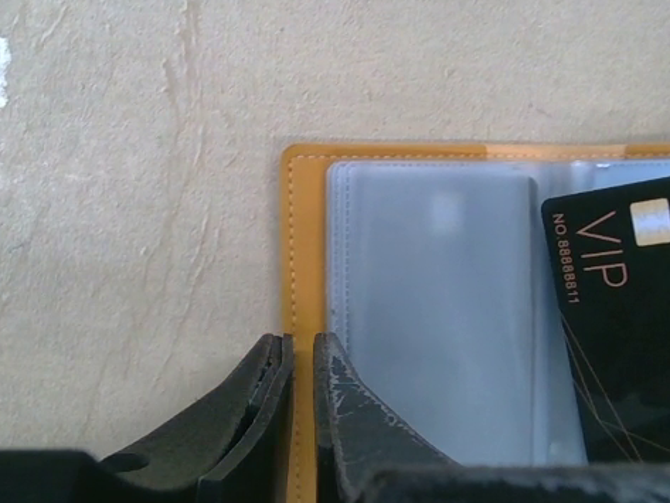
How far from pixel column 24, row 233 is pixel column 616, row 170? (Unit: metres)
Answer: approx 0.164 m
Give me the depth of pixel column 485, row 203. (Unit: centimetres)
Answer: Close to 16.9 cm.
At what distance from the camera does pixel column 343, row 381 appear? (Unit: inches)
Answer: 4.2 in.
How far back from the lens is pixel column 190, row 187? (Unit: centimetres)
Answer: About 16.1 cm from the camera.
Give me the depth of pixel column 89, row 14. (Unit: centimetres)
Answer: Its depth is about 15.5 cm.
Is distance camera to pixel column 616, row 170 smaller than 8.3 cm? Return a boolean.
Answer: false
